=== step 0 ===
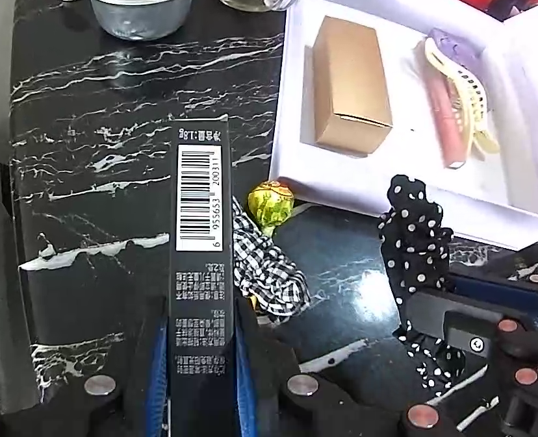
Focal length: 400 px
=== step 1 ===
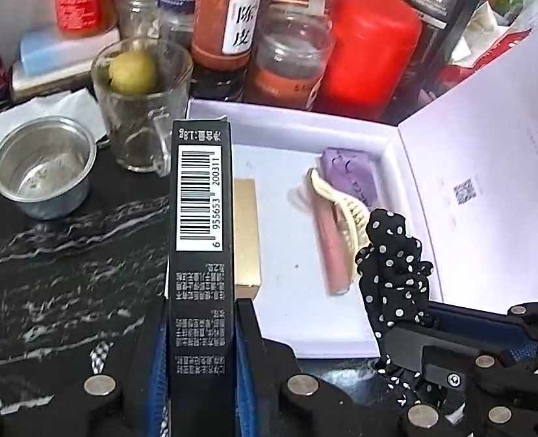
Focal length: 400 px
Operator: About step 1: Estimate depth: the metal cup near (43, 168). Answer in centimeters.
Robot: 34.9 cm
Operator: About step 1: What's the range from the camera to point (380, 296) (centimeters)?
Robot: 15.5 cm
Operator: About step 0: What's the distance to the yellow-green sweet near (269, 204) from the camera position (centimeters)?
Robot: 23.0 cm
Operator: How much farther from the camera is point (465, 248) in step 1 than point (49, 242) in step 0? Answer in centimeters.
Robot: 8.9 cm
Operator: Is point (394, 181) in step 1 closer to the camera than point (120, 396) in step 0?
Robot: no
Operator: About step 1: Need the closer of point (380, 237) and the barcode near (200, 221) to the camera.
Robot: the barcode near (200, 221)
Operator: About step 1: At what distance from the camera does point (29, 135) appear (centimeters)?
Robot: 32.2 cm
